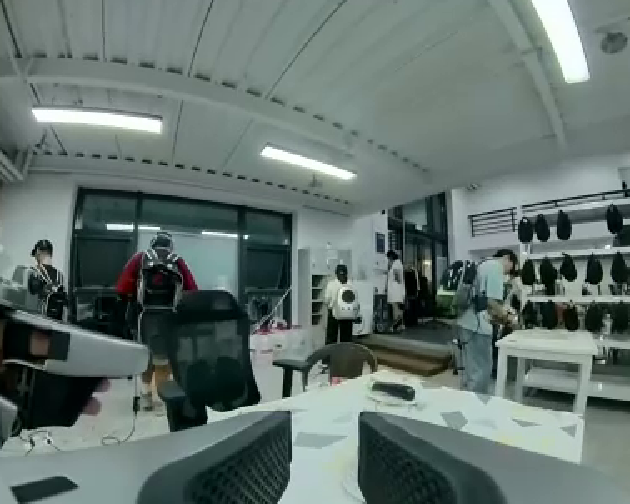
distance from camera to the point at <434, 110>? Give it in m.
approximately 2.31 m
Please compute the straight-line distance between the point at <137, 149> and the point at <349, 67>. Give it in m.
approximately 2.73 m
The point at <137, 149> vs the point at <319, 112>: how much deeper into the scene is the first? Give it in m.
approximately 0.38 m
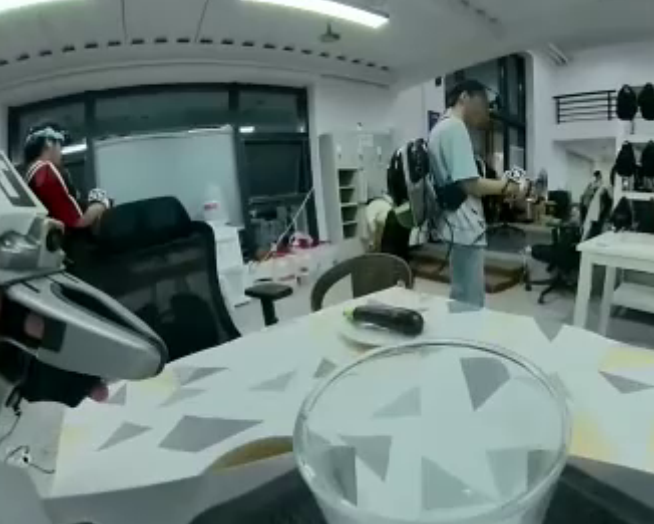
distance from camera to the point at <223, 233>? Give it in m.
approximately 3.46 m
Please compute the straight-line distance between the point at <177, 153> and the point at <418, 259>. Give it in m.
approximately 3.17 m
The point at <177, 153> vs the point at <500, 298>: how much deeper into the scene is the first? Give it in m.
approximately 1.23 m
